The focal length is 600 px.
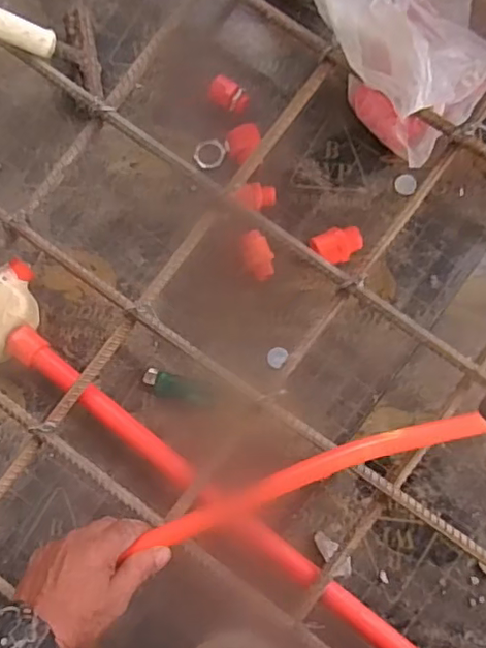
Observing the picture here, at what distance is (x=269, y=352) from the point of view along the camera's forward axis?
0.635 m

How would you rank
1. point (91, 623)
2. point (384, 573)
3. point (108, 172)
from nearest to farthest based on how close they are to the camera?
point (91, 623) → point (384, 573) → point (108, 172)

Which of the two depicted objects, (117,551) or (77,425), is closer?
(117,551)

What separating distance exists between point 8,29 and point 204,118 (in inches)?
8.45

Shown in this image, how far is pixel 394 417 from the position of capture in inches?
24.91

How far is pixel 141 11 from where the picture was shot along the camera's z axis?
71.4cm

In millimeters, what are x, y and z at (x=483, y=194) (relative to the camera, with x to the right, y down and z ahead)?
(249, -132, 677)

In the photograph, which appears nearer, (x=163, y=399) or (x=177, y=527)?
(x=177, y=527)

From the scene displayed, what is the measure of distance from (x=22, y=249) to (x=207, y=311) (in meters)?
0.216

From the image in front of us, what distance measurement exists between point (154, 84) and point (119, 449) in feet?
1.321

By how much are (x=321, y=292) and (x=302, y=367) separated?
0.263 feet

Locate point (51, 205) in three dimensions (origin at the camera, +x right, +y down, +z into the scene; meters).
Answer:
(-0.214, -0.130, 0.664)

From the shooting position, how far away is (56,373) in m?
0.595

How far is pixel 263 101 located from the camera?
685 mm

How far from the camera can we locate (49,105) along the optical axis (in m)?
0.687

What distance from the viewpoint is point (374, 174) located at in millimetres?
676

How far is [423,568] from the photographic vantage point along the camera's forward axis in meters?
0.612

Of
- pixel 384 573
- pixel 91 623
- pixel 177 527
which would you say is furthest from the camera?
pixel 384 573

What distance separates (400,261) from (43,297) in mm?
385

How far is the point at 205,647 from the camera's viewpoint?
526 millimetres

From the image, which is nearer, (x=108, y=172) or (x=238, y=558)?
(x=238, y=558)

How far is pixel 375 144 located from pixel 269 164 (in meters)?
0.112

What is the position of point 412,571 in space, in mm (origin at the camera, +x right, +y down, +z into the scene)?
(172, 253, 611)
